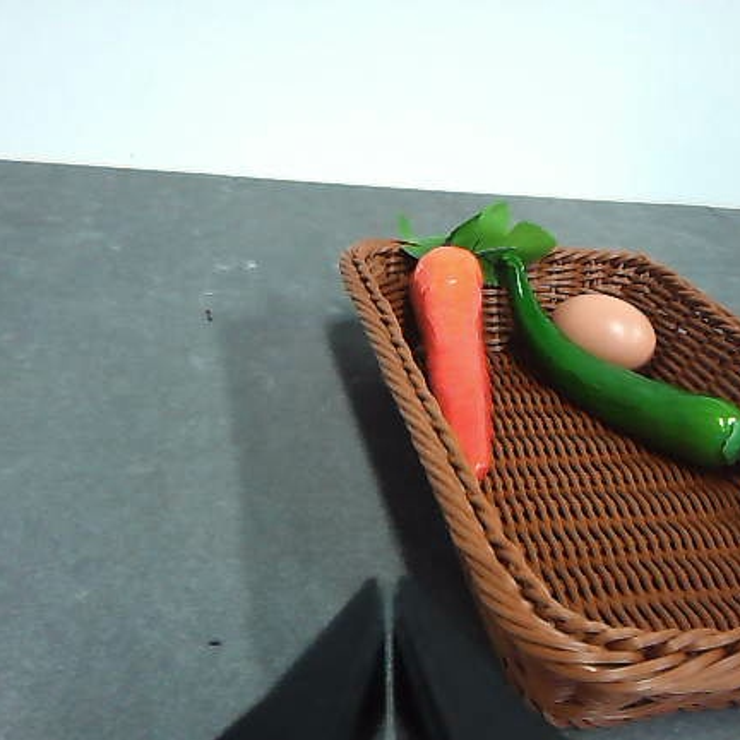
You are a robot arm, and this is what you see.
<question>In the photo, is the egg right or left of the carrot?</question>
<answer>right</answer>
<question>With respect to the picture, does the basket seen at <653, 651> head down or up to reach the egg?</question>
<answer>up</answer>
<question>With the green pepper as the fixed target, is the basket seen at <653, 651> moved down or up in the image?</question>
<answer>up</answer>
